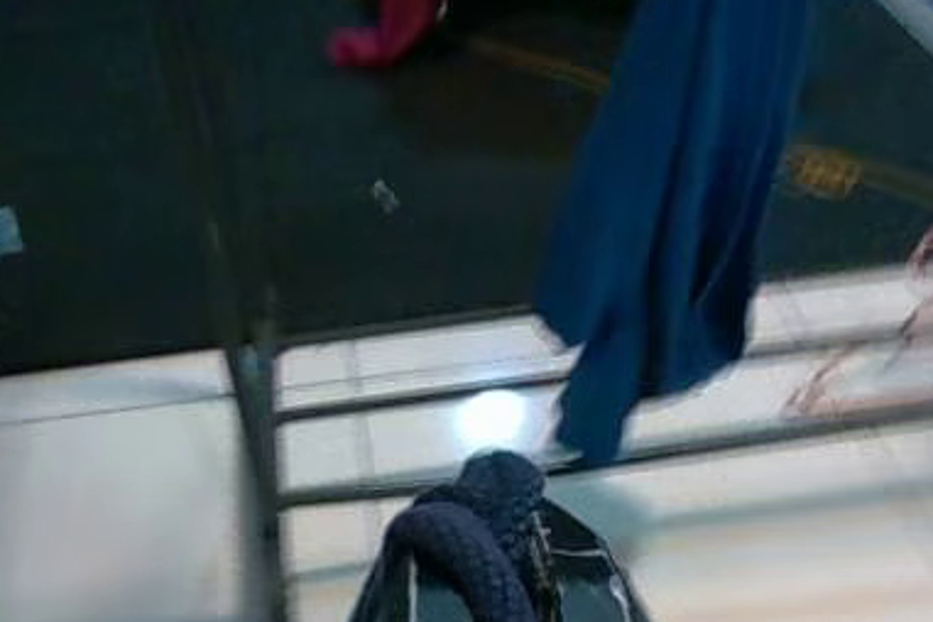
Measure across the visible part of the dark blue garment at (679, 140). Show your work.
True size ≈ 12.7 cm
Edges: (593, 123), (778, 160)
Apparent size = √((778 - 593)² + (160 - 123)²) = 189 px
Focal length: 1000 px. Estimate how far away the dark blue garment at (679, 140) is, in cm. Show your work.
Depth = focal length · true size / apparent size = 1000 · 12.7 / 189 = 67.2 cm
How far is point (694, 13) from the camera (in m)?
0.600
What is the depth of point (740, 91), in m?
0.633
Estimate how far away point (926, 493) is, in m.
1.050
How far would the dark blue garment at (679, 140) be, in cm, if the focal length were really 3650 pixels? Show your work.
Depth = focal length · true size / apparent size = 3650 · 12.7 / 189 = 245.3 cm
